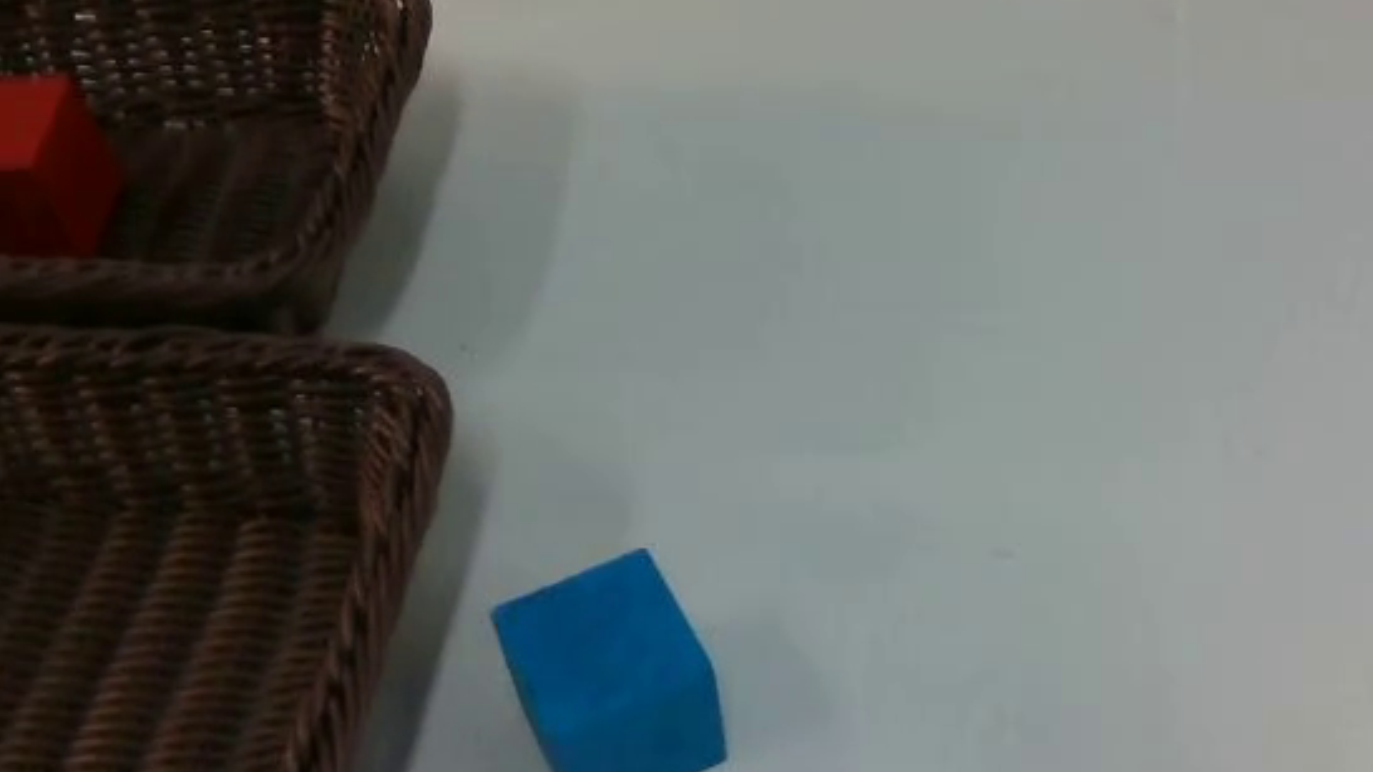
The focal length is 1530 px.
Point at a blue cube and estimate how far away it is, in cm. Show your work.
Pixel: (609, 685)
Opposite edges: (530, 720), (703, 645)
Size in pixels = √((703 - 530)² + (720 - 645)²) = 189 px
Actual size ≈ 5.1 cm
Distance from the camera = focal length · actual size / size in pixels = 1530 · 5.1 / 189 = 41.3 cm
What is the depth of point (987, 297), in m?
0.58
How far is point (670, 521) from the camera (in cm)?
51.5
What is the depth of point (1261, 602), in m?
0.48
